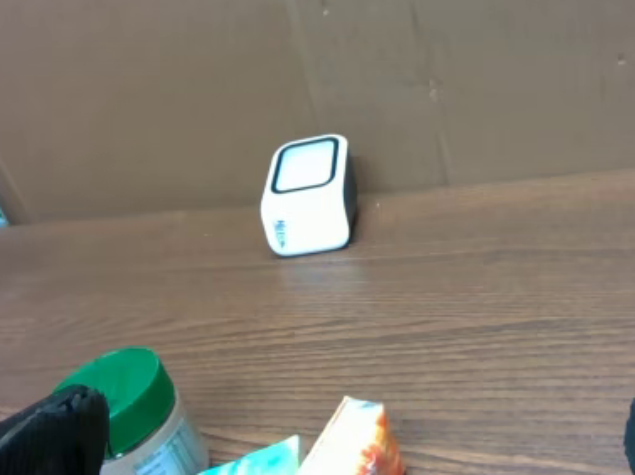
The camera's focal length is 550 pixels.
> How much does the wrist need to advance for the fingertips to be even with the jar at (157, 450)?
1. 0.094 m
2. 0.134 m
2
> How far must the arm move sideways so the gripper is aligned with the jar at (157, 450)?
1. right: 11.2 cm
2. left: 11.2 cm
2
